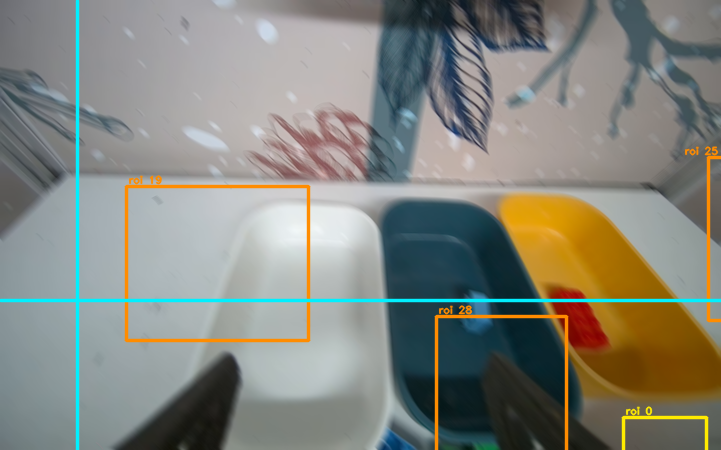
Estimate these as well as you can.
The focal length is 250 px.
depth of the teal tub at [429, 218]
The teal tub at [429, 218] has a depth from the camera of 14.3 inches.

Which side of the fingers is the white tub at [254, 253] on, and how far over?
With respect to the gripper tips, the lateral displacement of the white tub at [254, 253] is 5.0 inches to the left.

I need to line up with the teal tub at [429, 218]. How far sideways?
Compared with the fingertips, the teal tub at [429, 218] sits off to the side by 4.1 inches to the right.

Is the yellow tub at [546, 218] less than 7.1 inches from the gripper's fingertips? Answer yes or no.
No.

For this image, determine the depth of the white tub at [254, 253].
In camera coordinates, the white tub at [254, 253] has a depth of 12.4 inches.

